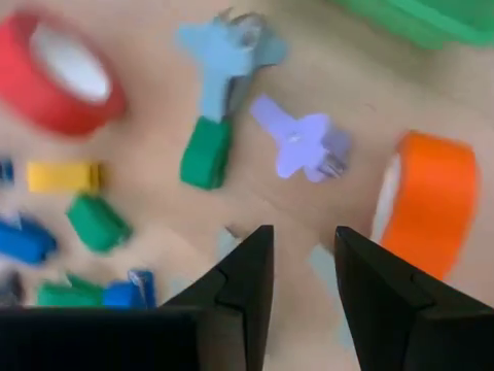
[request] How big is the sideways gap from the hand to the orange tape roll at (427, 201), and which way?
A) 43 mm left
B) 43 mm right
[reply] B
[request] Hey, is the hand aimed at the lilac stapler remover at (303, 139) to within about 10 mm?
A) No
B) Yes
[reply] A
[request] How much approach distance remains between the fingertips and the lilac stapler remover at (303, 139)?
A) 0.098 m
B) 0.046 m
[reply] B
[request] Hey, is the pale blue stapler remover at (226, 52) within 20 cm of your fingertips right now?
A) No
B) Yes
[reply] B
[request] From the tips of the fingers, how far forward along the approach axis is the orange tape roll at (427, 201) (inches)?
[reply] 0.5 in
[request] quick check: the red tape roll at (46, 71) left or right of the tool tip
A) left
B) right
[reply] A
